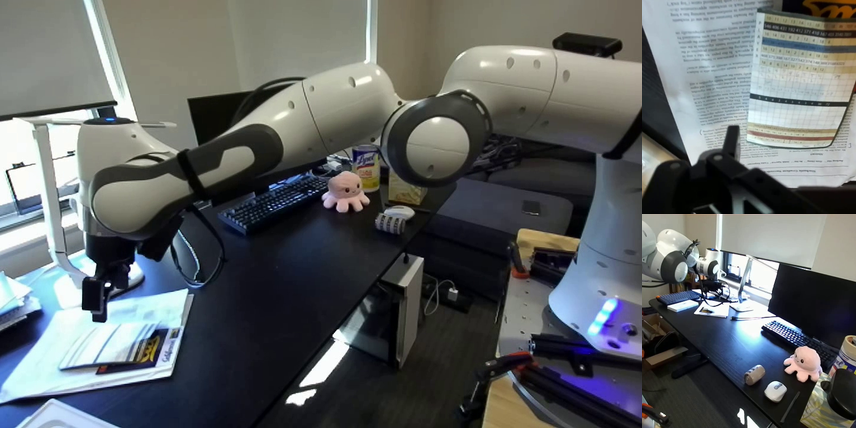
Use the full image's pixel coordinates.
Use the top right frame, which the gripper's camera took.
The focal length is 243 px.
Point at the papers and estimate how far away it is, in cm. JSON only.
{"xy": [713, 90], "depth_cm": 24.1}
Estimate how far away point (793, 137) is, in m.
0.274
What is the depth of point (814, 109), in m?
0.248
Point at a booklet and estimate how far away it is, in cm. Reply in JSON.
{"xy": [842, 4], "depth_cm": 19.3}
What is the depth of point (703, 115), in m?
0.259
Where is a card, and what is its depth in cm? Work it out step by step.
Location: (803, 87)
Edges: (751, 76), (854, 87)
Span in the image = √((854 − 751)² + (87 − 76)²) = 104 px
Physical span ≈ 9.8 cm
Distance from the camera = focal length × physical span / span in the image = 243 × 9.8 / 104 = 22.9 cm
